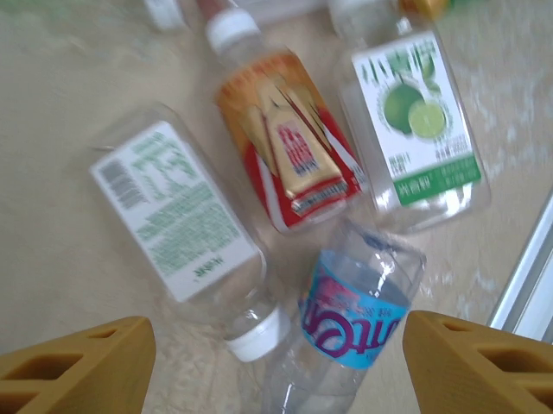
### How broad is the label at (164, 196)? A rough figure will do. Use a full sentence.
The real-world width of the label at (164, 196) is close to 2in.

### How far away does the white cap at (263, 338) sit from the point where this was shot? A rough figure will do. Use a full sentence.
The range from the camera to the white cap at (263, 338) is 8in.

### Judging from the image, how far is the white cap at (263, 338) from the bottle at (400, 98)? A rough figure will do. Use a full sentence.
Measured point to point, the white cap at (263, 338) and the bottle at (400, 98) are 6in apart.

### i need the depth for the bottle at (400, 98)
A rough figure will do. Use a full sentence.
The camera sees the bottle at (400, 98) at a depth of 8in.

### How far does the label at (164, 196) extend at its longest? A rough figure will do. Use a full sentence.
Tip to tip, the label at (164, 196) measures about 4in.

